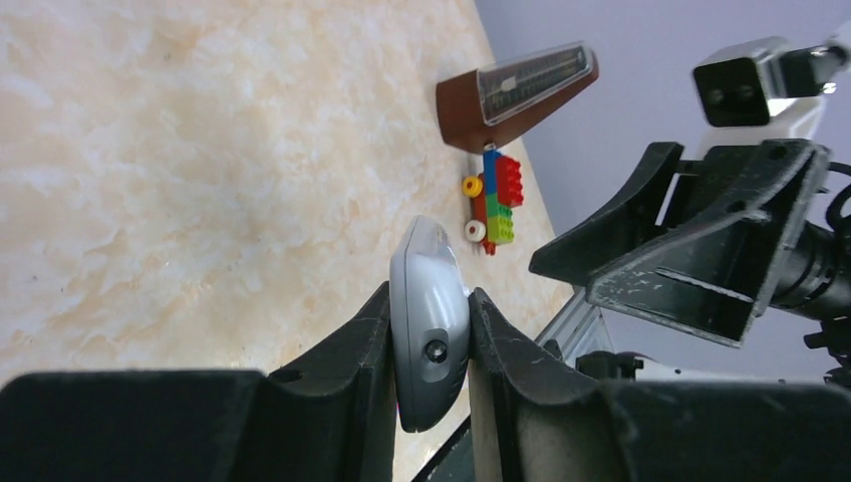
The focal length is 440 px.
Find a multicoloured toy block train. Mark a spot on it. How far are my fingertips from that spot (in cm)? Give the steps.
Where the fingertips would meet: at (432, 297), depth ≈ 14.9 cm
Multicoloured toy block train: at (492, 188), depth ≈ 58.6 cm
Ahead = object depth - fingertip depth = 58.6 - 14.9 = 43.7 cm
Right of the fingertips ≈ 8.0 cm
Down from the fingertips ≈ -9.0 cm
Total distance = √(ahead² + right² + down²) = √(43.7² + 8.0² + (-9.0)²) = 45.3 cm
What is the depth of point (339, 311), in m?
0.414
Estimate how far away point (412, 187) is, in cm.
53.0
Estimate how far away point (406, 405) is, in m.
0.112
